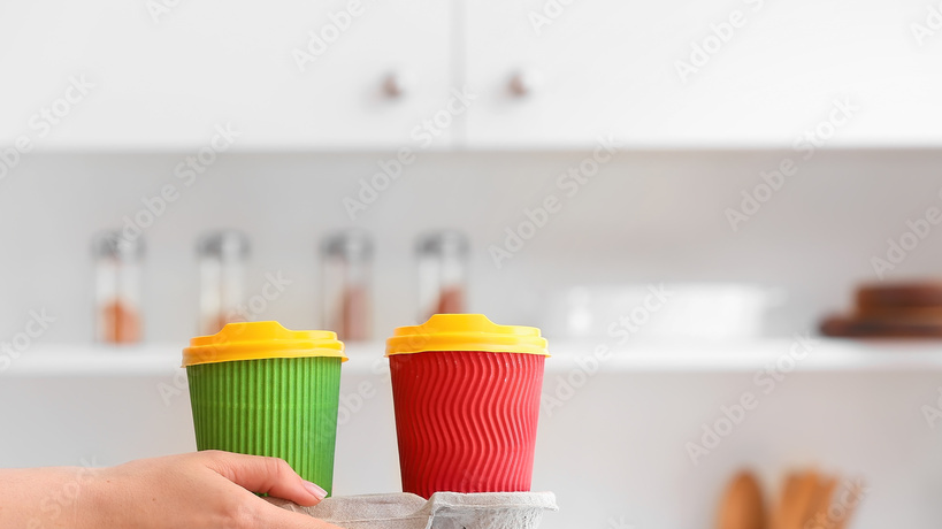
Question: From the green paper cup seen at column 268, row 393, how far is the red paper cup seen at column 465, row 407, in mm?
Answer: 112

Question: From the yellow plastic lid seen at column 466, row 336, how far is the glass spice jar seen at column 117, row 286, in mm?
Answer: 669

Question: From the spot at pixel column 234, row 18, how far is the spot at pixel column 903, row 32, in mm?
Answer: 603

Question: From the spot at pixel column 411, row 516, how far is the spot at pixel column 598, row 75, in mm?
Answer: 608

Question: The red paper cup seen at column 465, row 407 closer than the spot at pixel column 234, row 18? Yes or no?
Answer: yes

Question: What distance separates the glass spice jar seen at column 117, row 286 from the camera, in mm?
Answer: 1351

